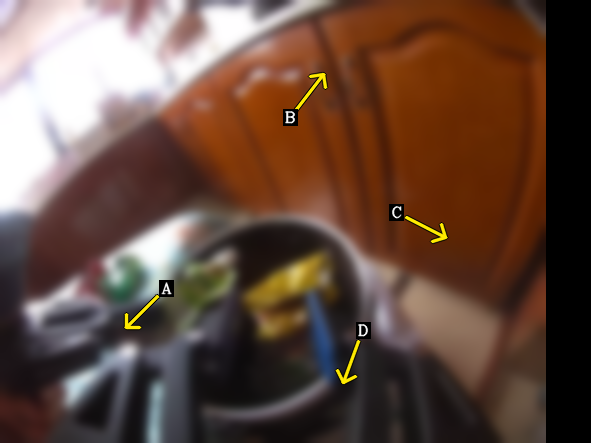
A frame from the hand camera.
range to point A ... 129 mm.
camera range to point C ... 412 mm.
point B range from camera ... 376 mm.
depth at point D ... 63 mm.
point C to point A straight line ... 579 mm.
